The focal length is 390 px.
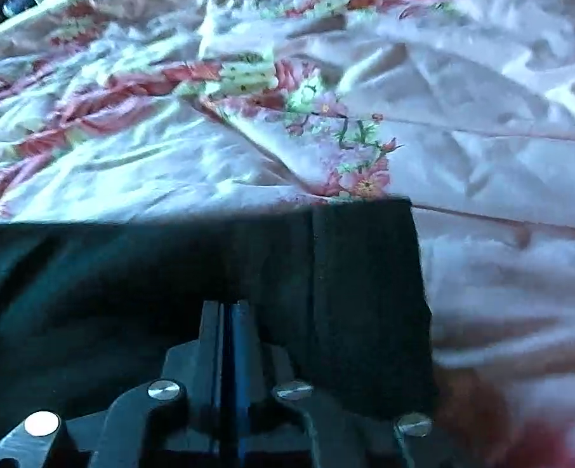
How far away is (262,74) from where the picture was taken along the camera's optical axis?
298 mm

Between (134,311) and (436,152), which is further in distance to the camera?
(436,152)

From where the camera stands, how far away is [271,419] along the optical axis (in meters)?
0.077

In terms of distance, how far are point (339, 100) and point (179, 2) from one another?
0.383 meters

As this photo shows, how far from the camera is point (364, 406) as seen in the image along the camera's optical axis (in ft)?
0.390

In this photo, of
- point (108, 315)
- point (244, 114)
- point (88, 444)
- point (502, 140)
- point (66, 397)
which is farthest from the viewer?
point (244, 114)

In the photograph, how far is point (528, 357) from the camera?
12.5 centimetres

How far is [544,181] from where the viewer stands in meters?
0.179

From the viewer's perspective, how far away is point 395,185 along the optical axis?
0.676ft

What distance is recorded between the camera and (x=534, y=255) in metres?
0.161

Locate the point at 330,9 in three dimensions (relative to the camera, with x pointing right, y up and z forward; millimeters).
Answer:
(50, 222, 344)

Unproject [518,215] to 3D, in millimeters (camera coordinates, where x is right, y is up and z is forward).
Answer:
(120, 8, 176)

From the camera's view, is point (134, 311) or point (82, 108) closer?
point (134, 311)

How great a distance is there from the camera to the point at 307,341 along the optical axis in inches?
5.22

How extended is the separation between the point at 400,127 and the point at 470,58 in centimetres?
10.0

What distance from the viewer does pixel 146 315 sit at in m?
0.145

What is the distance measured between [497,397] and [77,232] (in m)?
0.194

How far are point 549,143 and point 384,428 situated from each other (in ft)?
0.659

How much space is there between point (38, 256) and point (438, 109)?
9.78 inches

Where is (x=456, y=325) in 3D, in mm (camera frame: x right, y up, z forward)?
(69, -37, 145)

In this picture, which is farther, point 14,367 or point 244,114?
point 244,114

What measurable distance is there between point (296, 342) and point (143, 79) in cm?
30.5

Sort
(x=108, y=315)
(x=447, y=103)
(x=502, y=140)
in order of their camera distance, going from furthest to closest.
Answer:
(x=447, y=103) > (x=502, y=140) > (x=108, y=315)
